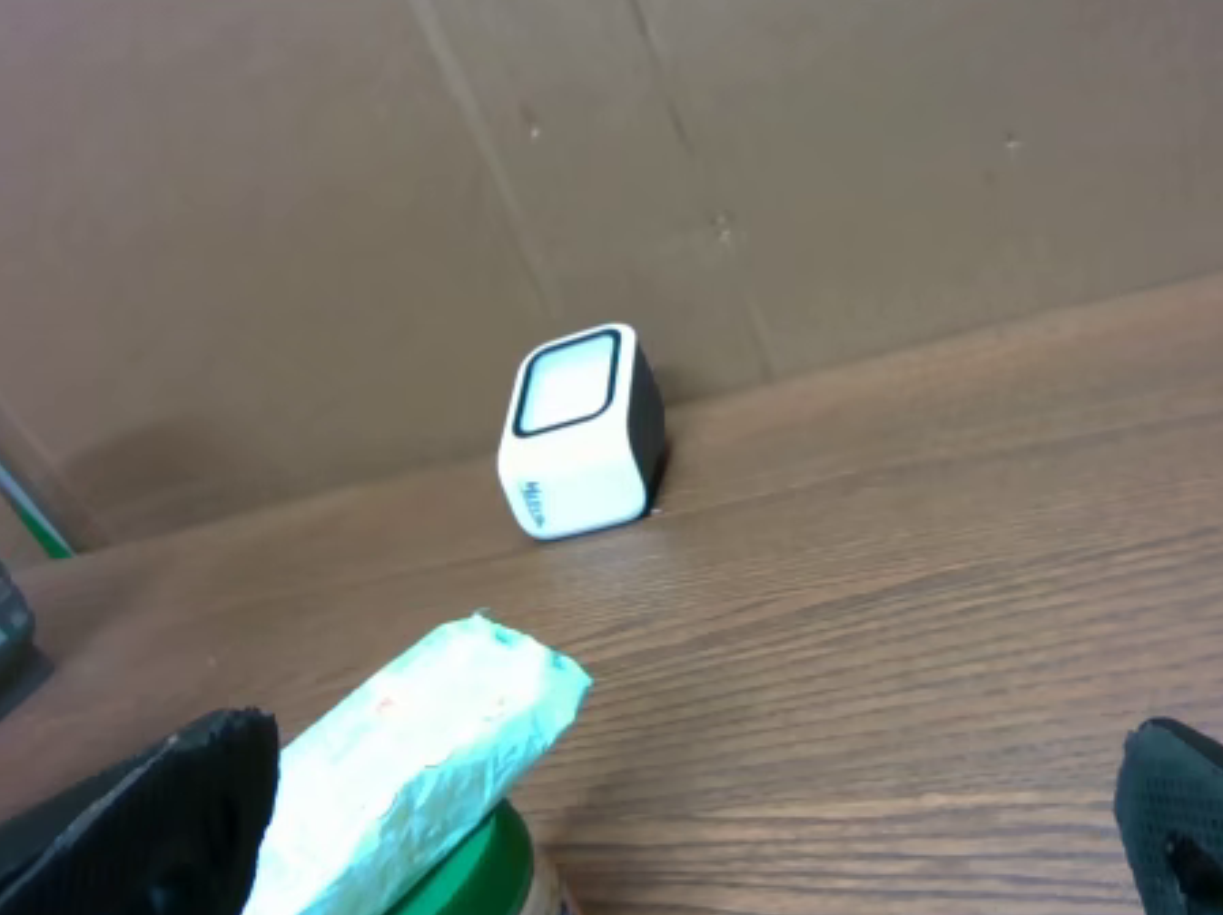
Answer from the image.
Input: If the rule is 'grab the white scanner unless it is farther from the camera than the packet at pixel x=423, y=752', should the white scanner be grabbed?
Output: no
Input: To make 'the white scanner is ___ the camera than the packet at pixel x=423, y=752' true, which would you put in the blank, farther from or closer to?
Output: farther from
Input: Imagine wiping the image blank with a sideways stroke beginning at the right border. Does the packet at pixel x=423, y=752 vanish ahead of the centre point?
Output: no
